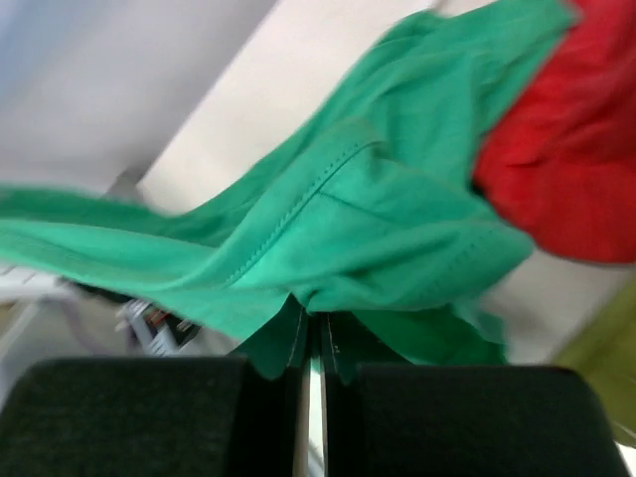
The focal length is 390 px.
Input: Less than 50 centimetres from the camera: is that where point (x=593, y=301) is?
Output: yes
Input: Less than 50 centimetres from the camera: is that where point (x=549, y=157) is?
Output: yes
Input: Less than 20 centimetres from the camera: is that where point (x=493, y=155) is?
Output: no
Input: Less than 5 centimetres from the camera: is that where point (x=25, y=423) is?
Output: yes
